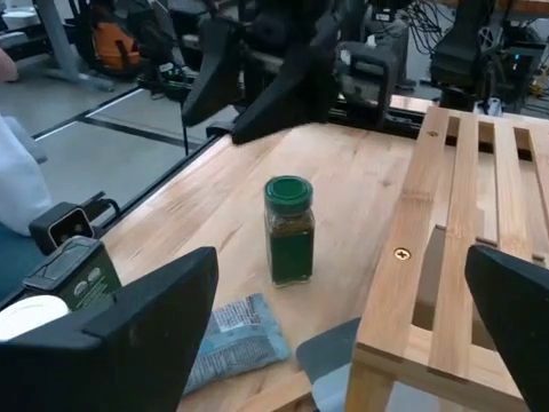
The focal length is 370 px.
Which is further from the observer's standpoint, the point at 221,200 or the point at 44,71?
the point at 44,71

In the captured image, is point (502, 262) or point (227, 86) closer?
point (502, 262)

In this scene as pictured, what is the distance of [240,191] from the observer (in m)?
0.514

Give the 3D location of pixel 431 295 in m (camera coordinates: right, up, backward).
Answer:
(0.073, -0.042, -0.166)

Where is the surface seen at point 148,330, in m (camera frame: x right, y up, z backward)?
(-0.024, -0.023, -0.072)

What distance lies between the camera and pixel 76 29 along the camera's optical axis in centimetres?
293.4

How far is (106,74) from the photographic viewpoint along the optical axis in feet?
9.777

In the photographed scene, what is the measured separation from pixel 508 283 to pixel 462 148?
201mm

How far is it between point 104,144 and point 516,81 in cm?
241.1

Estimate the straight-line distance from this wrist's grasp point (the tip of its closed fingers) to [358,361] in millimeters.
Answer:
63

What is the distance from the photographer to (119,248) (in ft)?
1.429

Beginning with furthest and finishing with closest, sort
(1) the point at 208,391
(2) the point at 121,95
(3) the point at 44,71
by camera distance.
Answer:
(3) the point at 44,71 → (2) the point at 121,95 → (1) the point at 208,391

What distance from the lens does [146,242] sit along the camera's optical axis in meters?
0.442

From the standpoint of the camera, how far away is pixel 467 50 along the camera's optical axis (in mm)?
491

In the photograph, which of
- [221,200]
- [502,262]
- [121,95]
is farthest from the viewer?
[121,95]

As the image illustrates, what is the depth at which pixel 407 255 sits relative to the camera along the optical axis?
174mm

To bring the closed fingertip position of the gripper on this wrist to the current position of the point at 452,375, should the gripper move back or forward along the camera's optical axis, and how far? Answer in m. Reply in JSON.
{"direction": "forward", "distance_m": 0.021}

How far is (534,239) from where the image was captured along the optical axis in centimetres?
17.8

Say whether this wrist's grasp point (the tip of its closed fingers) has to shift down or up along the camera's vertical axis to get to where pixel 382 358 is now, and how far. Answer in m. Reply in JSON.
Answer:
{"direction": "down", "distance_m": 0.041}

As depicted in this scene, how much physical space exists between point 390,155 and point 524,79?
6.780ft

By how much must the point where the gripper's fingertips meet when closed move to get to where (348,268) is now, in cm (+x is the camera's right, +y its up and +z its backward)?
(6.0, -4.9, -28.9)

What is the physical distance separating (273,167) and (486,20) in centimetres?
36.2

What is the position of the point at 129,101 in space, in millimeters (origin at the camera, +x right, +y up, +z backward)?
(-974, 710, -2612)

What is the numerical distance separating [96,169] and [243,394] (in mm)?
1879

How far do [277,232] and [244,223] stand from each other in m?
0.131

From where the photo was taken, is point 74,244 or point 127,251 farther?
point 127,251

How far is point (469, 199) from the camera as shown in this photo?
8.13 inches
